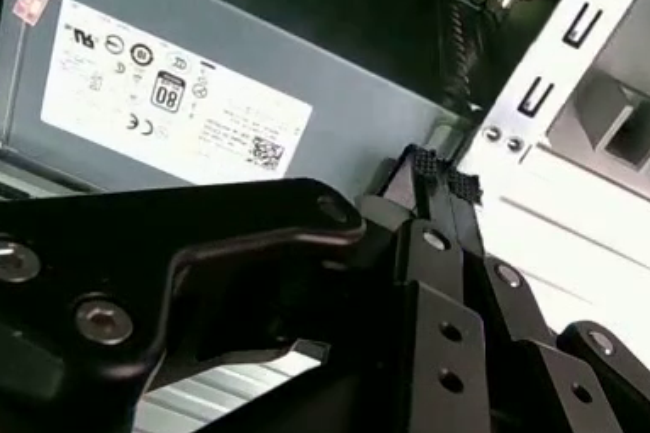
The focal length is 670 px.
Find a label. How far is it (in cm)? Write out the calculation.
Location: (126, 90)
Opposite edges: (51, 58), (292, 156)
Size in the image = √((292 - 51)² + (156 - 58)²) = 260 px
True size ≈ 7.7 cm
Depth = focal length · true size / size in the image = 670 · 7.7 / 260 = 19.8 cm
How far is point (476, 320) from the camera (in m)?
0.10
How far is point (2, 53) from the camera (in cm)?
20.0
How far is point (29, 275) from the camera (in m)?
0.07
